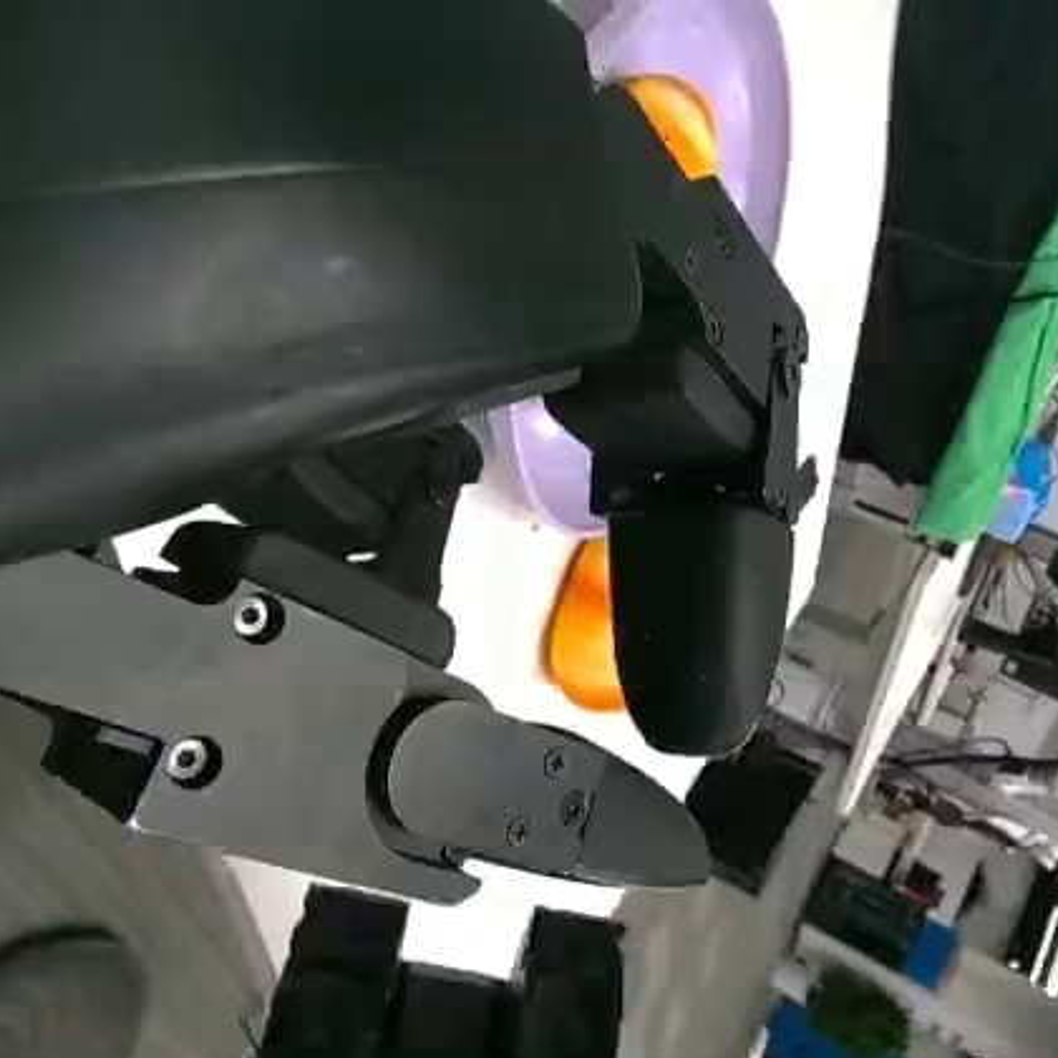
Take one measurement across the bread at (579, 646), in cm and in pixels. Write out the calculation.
Actual span ≈ 6.6 cm
Endpoints: (570, 562), (587, 708)
Apparent span = sqrt((587 - 570)^2 + (708 - 562)^2) = 147 px
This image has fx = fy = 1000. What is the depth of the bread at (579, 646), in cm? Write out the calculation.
Depth = focal length * actual span / apparent span = 1000 * 6.6 / 147 = 44.9 cm
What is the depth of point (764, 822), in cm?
265.1
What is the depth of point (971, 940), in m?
5.050
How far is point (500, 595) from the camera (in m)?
0.399
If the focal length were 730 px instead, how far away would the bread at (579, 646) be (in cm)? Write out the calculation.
Depth = focal length * actual span / apparent span = 730 * 6.6 / 147 = 32.8 cm
